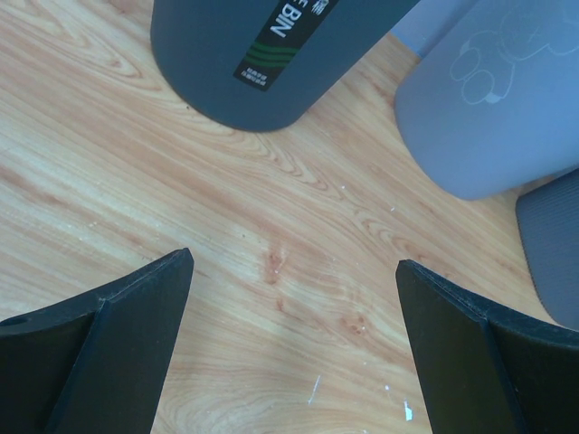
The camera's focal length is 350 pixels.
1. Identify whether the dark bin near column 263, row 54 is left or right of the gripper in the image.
left
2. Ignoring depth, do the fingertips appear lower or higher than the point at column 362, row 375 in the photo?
higher
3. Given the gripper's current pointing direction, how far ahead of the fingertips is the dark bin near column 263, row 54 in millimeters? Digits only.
148
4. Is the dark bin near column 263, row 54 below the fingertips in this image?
no
